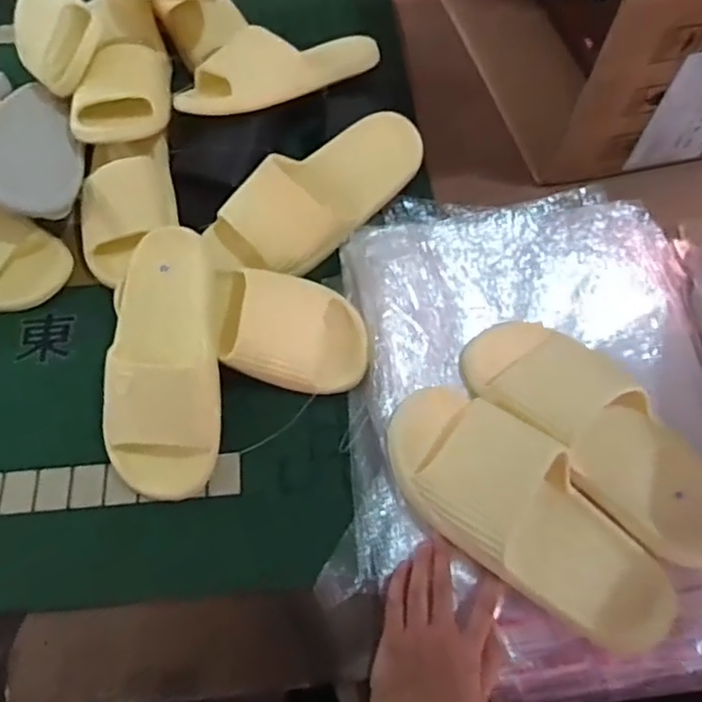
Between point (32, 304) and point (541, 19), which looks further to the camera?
point (541, 19)

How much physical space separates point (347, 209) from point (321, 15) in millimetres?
430

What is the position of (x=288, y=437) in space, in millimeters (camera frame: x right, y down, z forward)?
(-60, 82, 577)

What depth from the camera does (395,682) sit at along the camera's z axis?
0.47 m

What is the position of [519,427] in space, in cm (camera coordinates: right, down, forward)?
(14.1, 6.4, 50.8)

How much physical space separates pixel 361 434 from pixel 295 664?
0.647ft

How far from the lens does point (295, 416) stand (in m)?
0.58

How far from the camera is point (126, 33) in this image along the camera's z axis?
2.336 ft

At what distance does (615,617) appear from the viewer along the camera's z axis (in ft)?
1.54

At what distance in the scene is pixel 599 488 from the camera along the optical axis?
0.51 metres

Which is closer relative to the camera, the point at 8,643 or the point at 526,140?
the point at 8,643

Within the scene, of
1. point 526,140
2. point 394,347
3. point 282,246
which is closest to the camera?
point 394,347

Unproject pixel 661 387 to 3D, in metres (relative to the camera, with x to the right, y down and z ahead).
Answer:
(0.295, 0.034, 0.577)

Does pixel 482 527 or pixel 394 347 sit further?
pixel 394 347

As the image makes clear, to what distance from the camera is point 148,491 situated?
0.53 meters

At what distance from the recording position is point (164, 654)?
1.600ft

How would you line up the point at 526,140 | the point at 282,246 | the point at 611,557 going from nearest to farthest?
the point at 611,557
the point at 282,246
the point at 526,140

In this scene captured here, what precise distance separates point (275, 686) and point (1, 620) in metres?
0.23

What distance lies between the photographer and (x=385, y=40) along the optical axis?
0.83 meters

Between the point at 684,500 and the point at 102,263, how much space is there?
0.59 m

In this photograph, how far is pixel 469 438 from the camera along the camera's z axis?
1.687 ft

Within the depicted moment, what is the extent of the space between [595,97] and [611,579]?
1.494ft

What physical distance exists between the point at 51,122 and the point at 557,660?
72.7 centimetres
